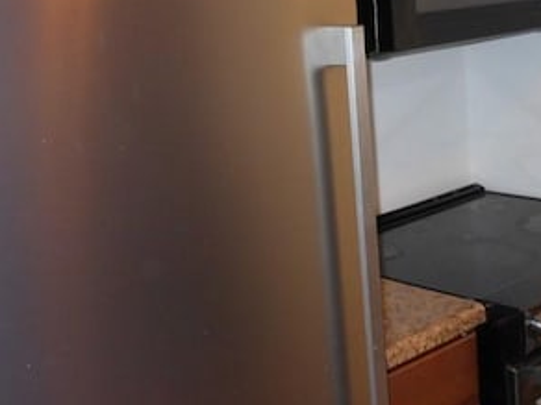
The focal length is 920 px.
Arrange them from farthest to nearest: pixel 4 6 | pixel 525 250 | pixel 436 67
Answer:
pixel 436 67 → pixel 525 250 → pixel 4 6

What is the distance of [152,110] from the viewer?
1.11 metres

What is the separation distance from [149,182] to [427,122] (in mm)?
1516

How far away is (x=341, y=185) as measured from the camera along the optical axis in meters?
1.33

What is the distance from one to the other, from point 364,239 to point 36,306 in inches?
20.0

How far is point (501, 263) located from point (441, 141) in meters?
0.60

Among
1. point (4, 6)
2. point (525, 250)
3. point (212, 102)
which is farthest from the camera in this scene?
point (525, 250)

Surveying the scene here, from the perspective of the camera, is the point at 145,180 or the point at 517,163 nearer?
the point at 145,180

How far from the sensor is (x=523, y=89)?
2.48 meters

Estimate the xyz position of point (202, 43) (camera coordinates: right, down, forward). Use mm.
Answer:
(-85, -201, 1143)

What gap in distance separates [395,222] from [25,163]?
1.51 metres

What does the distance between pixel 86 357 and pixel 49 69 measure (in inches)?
13.5

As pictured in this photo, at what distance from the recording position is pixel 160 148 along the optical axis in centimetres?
112

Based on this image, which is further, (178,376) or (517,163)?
(517,163)

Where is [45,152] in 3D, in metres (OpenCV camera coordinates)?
(-0.25, -0.06, 1.03)

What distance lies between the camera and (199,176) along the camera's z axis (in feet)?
3.83

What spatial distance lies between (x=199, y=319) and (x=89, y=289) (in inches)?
6.7

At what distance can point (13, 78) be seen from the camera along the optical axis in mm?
989

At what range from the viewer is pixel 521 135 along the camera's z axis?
2.52m

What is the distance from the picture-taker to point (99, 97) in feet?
3.47

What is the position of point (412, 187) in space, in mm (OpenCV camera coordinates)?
(386, -41, 2487)

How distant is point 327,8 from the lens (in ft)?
4.23

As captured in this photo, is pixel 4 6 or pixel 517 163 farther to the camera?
pixel 517 163
